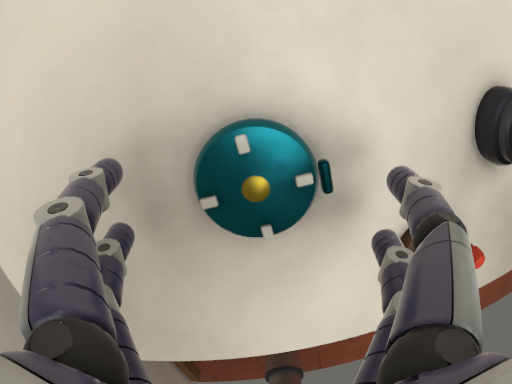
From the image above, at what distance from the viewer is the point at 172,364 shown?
5.136 feet

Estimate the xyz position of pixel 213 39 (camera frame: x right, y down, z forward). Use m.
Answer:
(-0.039, -0.140, 0.211)

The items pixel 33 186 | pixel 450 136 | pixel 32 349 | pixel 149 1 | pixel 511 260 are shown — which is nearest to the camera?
pixel 32 349

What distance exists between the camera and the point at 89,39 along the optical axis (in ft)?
0.665

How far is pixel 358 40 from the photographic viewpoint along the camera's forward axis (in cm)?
20.8

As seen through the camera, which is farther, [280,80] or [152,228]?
[152,228]

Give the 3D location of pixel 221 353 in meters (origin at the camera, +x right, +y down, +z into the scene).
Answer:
(-0.060, 0.282, 0.396)

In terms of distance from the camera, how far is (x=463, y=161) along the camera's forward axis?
255mm

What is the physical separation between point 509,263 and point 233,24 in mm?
617

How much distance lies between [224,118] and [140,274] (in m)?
0.237

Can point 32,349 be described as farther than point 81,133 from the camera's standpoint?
No

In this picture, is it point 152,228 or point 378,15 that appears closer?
point 378,15

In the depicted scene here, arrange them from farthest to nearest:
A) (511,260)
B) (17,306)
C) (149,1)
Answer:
(17,306), (511,260), (149,1)

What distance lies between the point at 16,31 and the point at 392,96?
455mm

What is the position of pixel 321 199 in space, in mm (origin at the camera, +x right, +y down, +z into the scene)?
(70, 8, 275)

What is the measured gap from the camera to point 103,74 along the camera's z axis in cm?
21.9

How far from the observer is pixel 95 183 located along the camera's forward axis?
140mm

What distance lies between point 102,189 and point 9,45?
11.54 inches

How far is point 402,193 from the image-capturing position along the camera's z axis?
0.163 meters

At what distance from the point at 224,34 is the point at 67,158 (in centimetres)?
22.7

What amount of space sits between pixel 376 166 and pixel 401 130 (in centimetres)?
4.8

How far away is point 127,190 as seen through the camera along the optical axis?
272mm

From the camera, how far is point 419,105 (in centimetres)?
23.1
